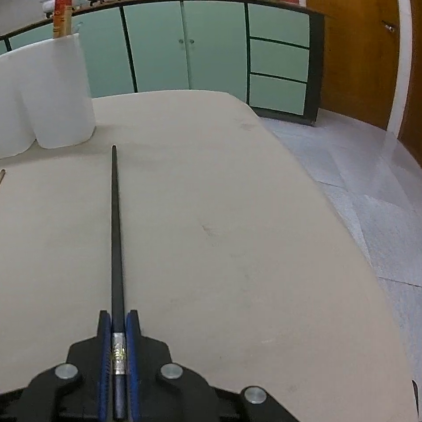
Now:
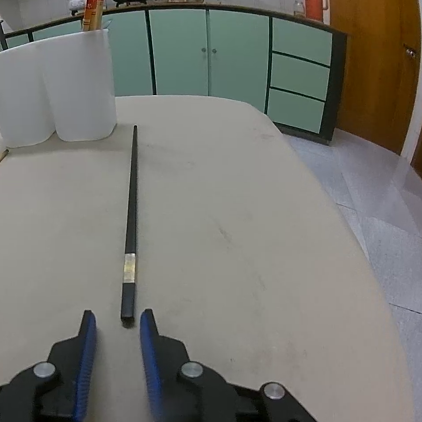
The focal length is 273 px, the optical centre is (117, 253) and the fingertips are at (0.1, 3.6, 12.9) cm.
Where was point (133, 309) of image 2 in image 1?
[123, 310]
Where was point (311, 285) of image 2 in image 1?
[301, 276]
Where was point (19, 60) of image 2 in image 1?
out of view
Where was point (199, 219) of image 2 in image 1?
[183, 218]
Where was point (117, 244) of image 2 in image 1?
[103, 250]
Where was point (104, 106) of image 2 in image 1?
[81, 110]
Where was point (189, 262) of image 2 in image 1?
[176, 261]
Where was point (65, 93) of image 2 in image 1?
[41, 101]
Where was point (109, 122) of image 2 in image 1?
[88, 125]
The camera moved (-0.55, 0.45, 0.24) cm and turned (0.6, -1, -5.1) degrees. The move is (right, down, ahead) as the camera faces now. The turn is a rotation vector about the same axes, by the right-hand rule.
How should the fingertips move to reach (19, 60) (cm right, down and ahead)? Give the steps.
Same point in image 1: out of view, so can't triangulate
Estimated depth ≈ 21.1 cm
Right of the camera ≈ -9.9 cm
Down from the camera ≈ -19.5 cm
Offset = (right, down, depth) - fingertips = (-9.9, -19.5, 21.1) - (0.1, 3.6, 12.9) = (-10.0, -23.1, 8.2) cm
Is that point where the fingertips would close? no
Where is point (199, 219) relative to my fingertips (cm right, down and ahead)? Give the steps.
Same point in image 1: (183, 218)
Lens distortion: small
Without the rotation = (183, 218) rotated by (-0.6, 1, 5.1) degrees = (191, 227)
Disparity in x = 191 - 199 = -8 px, too small to triangulate
Estimated depth ≈ 17.3 cm
Right of the camera ≈ 5.4 cm
Down from the camera ≈ -2.3 cm
Offset = (right, down, depth) - fingertips = (5.4, -2.3, 17.3) - (0.1, 3.6, 12.9) = (5.3, -5.9, 4.4) cm
Is that point where the fingertips would close? no
